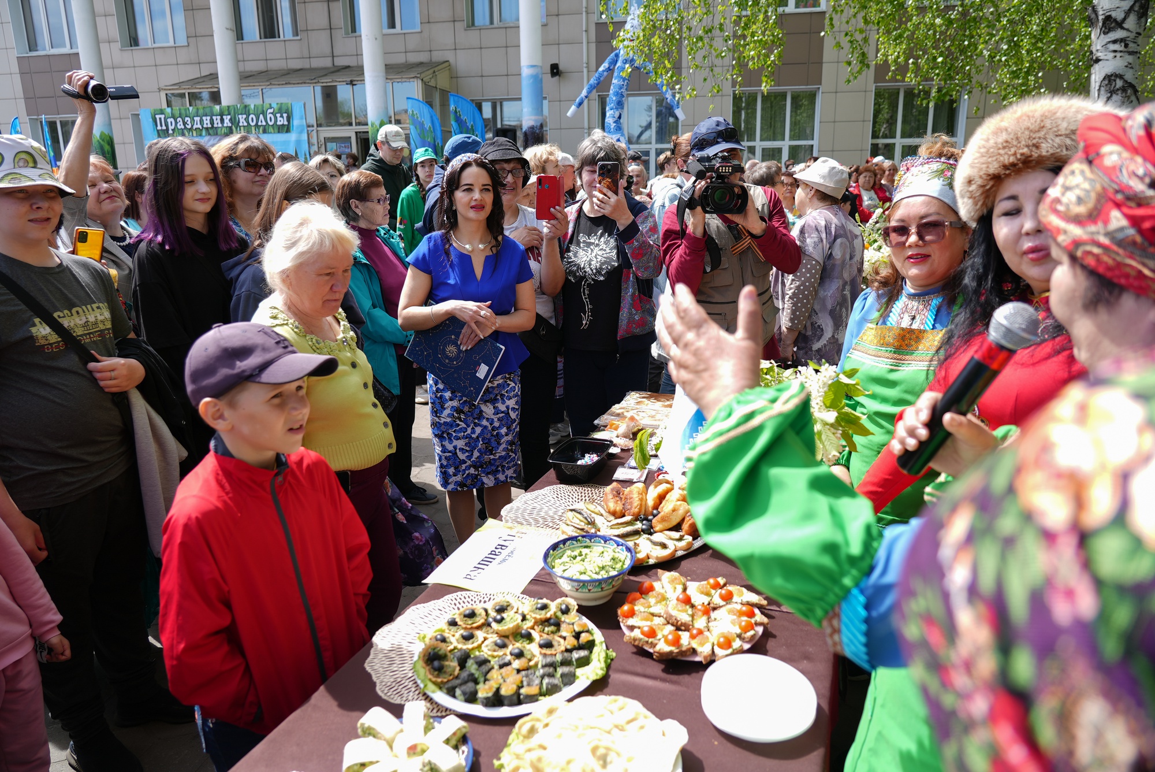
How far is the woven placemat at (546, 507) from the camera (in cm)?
250.0
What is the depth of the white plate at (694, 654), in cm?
165.6
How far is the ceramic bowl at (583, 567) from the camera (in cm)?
185.4
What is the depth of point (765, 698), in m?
1.473
